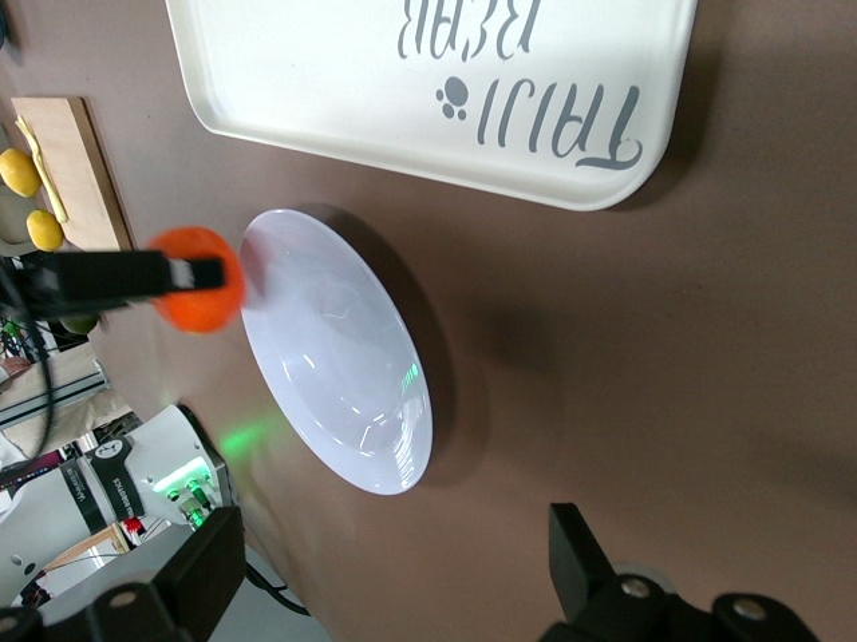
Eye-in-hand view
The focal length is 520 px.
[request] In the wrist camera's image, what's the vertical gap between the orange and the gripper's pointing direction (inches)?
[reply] Approximately 1.6 inches up.
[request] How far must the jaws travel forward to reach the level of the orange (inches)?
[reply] It's 8.9 inches.
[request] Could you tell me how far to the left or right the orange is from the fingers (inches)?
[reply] From here, 6.2 inches left.
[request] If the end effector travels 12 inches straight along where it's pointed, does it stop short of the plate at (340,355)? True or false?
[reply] False
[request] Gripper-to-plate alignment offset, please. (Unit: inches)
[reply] Move 2.3 inches left and 0.3 inches up to align with the plate.
